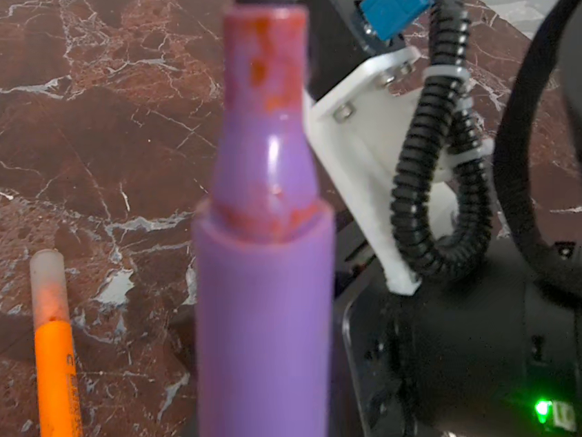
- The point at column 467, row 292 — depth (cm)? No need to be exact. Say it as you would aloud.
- Fourteen centimetres.
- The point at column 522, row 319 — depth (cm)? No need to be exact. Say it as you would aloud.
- Thirteen centimetres.
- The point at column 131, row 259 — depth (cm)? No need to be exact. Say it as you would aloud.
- Twenty-five centimetres.
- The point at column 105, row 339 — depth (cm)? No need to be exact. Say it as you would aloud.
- Twenty-three centimetres.
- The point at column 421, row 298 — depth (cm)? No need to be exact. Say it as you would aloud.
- Fourteen centimetres.
